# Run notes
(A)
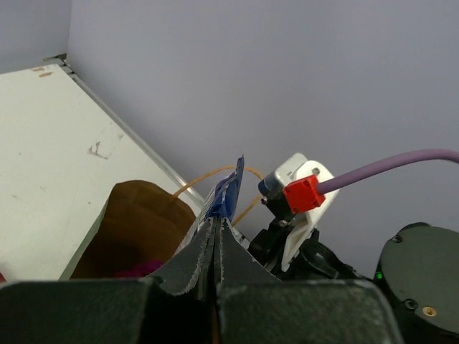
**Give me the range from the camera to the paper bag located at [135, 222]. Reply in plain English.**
From the viewpoint of this photo, the paper bag located at [135, 222] is 0.378 m away.

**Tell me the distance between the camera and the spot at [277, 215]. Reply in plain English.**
The estimated depth of the spot at [277, 215] from the camera is 0.195 m.

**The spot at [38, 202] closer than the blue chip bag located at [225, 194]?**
No

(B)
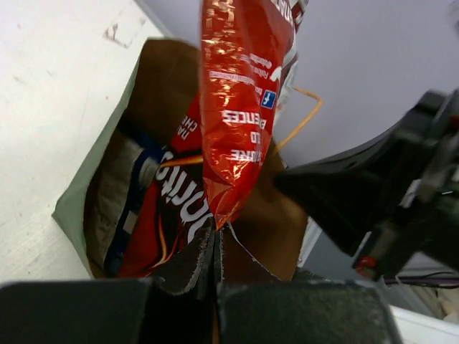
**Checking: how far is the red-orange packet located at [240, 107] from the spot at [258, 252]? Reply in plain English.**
The red-orange packet located at [240, 107] and the spot at [258, 252] sit about 0.147 m from each other.

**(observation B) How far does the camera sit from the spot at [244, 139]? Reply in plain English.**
In camera coordinates, the spot at [244, 139] has a depth of 0.121 m.

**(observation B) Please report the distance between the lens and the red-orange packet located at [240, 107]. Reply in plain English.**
The estimated depth of the red-orange packet located at [240, 107] from the camera is 0.120 m.

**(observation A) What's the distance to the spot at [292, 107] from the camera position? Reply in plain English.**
The camera is separated from the spot at [292, 107] by 0.515 m.

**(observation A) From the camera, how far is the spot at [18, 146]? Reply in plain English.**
In camera coordinates, the spot at [18, 146] has a depth of 0.531 m.

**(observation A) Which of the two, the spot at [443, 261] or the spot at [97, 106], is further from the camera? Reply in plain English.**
Out of the spot at [443, 261] and the spot at [97, 106], the one further from the camera is the spot at [97, 106].

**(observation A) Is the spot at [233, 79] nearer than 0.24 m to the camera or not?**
No

